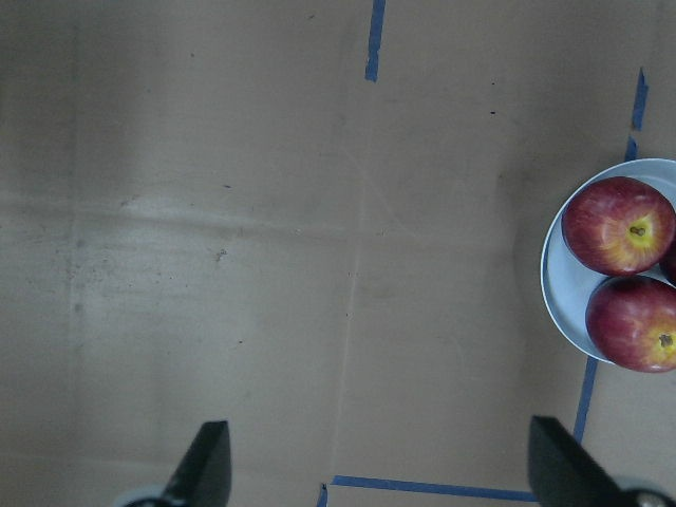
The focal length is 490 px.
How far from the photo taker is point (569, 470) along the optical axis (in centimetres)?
11.9

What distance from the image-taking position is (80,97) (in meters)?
0.415

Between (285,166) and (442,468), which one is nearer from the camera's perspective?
(285,166)

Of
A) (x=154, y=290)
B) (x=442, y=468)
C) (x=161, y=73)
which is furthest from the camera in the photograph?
(x=442, y=468)

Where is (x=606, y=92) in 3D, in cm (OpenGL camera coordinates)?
(22.9, 13.8, -42.4)

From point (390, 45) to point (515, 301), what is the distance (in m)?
0.254

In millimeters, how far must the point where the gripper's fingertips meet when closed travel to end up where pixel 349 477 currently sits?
350

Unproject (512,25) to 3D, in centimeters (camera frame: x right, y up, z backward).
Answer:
(14.3, 19.1, -41.5)

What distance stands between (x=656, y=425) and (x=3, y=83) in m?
0.673

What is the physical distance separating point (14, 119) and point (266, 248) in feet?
0.793

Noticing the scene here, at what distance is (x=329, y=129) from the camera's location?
424 millimetres

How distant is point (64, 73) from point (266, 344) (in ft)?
0.958

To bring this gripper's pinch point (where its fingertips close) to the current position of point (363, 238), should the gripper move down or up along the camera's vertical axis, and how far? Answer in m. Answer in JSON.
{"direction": "up", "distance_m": 0.071}

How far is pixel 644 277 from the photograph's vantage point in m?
0.413

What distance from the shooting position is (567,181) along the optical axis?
1.427 ft

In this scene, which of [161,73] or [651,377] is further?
[651,377]

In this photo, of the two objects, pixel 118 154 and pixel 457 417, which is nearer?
pixel 118 154

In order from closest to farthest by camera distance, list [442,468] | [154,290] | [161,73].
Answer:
[161,73]
[154,290]
[442,468]

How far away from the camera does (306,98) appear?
16.55 inches

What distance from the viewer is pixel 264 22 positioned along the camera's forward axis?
0.411m

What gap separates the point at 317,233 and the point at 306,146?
0.254 ft

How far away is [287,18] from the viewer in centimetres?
41.0

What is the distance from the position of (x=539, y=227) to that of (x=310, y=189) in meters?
0.209

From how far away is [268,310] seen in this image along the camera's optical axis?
1.463ft

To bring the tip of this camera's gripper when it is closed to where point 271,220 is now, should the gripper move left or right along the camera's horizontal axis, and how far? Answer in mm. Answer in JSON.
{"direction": "left", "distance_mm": 75}

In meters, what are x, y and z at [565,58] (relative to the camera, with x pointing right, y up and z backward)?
(0.191, 0.165, -0.420)

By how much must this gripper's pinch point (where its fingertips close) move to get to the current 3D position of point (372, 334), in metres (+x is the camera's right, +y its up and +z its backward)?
(0.015, -0.018, -0.292)
